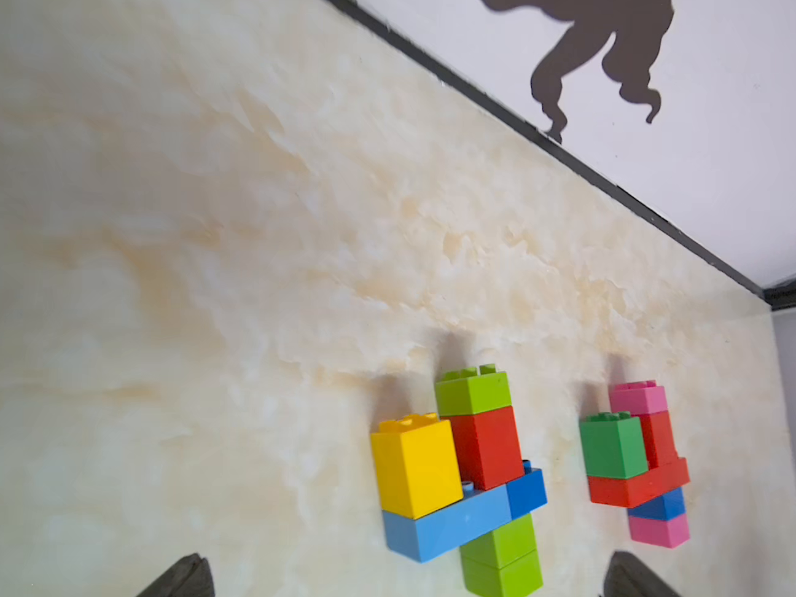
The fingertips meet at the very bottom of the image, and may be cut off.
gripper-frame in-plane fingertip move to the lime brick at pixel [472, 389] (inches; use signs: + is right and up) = (1.6, -1.4)
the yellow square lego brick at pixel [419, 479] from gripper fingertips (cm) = 10.7
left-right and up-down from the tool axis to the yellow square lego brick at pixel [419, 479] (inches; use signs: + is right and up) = (0.3, -2.2)
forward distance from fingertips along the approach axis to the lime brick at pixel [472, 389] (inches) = 5.2
